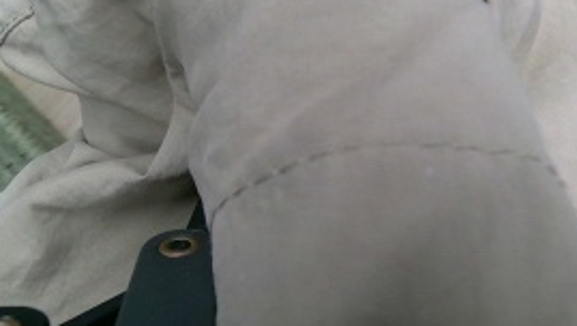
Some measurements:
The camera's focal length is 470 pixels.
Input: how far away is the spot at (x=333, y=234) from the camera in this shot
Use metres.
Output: 0.062 m.
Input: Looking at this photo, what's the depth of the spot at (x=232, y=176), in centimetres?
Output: 7.5 cm.
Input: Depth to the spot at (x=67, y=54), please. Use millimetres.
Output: 139 mm.
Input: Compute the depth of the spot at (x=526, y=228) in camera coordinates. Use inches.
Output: 2.4 in.
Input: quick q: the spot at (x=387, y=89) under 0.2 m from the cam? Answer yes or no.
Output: Yes.
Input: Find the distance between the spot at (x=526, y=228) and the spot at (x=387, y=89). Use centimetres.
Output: 2.8 cm.
